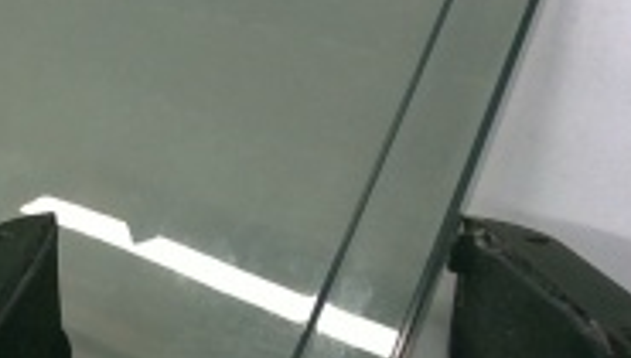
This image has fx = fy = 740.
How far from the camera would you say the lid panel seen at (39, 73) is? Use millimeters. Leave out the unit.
140

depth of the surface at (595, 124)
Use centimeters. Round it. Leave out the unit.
12

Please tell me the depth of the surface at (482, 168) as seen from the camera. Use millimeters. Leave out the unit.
122

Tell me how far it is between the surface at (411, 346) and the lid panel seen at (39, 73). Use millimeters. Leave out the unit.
86

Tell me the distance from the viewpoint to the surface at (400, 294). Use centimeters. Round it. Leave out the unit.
11

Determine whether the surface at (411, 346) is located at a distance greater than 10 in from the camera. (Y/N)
N

